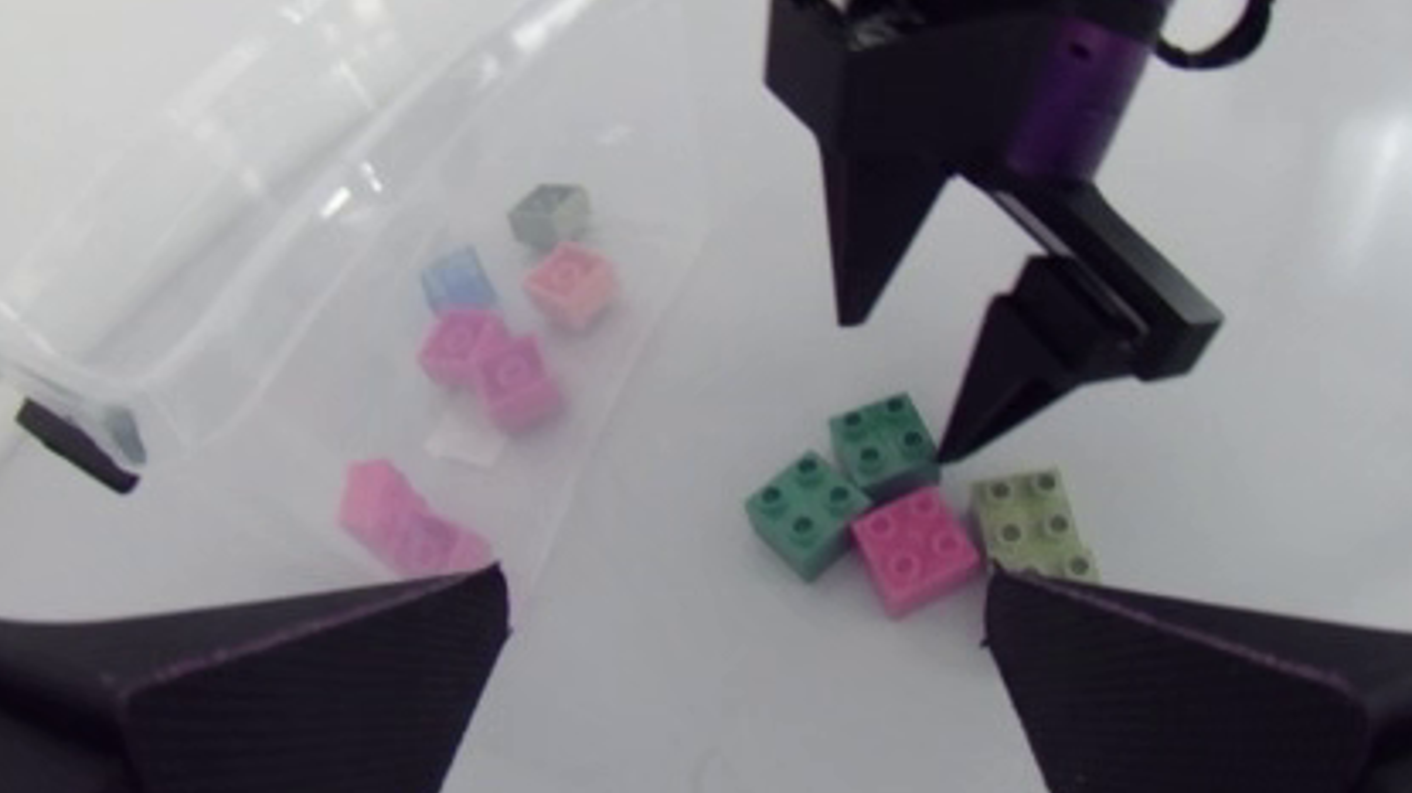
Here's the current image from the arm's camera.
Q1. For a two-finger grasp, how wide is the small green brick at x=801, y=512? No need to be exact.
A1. The small green brick at x=801, y=512 is roughly 0.04 m across.

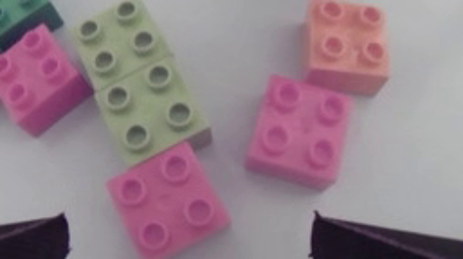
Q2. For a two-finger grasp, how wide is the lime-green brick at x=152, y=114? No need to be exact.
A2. The lime-green brick at x=152, y=114 is roughly 0.03 m across.

